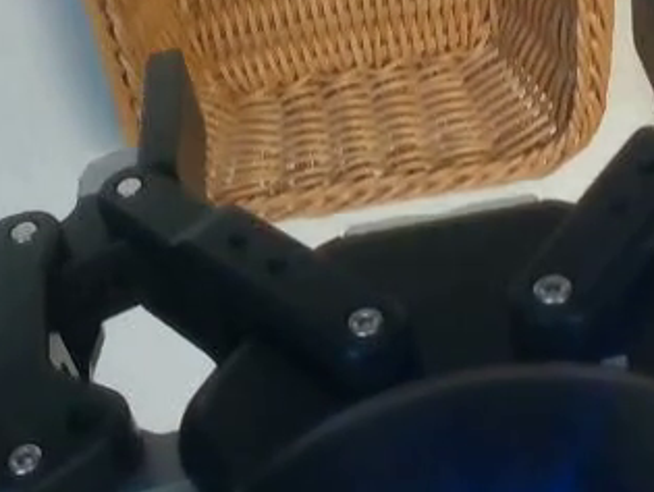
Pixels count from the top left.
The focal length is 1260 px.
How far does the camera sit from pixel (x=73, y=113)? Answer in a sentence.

The camera sees pixel (x=73, y=113) at a depth of 0.58 metres.

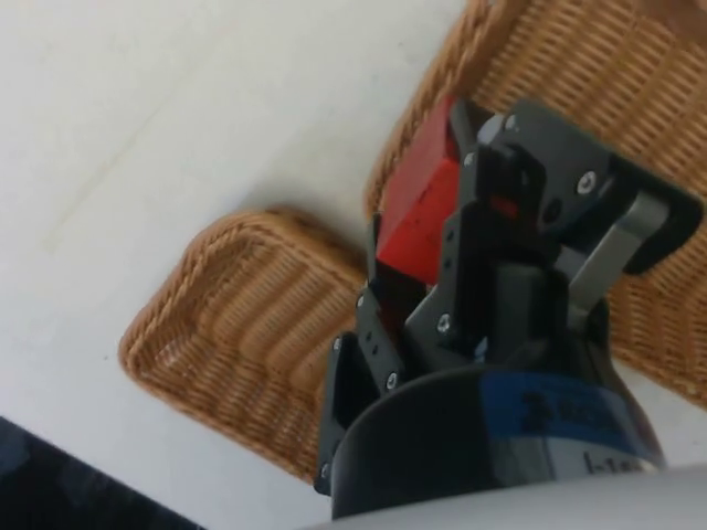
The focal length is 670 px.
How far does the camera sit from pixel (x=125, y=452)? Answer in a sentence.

The camera sees pixel (x=125, y=452) at a depth of 0.67 metres.

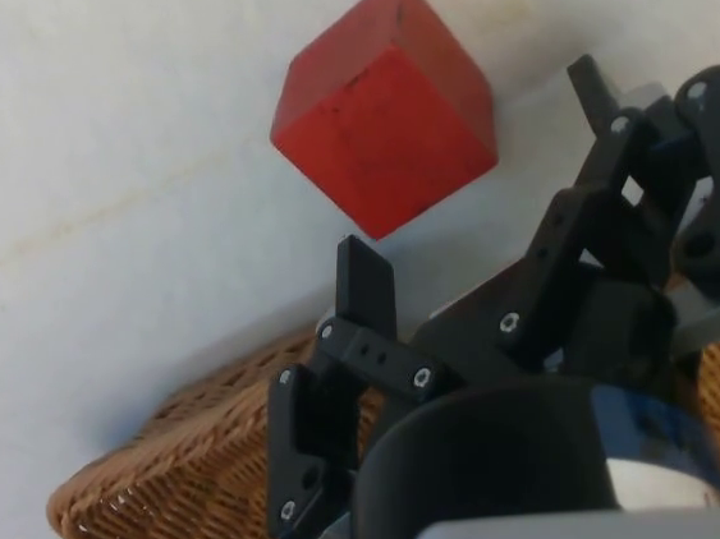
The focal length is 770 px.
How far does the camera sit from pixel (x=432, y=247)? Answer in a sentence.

The camera sees pixel (x=432, y=247) at a depth of 0.31 metres.

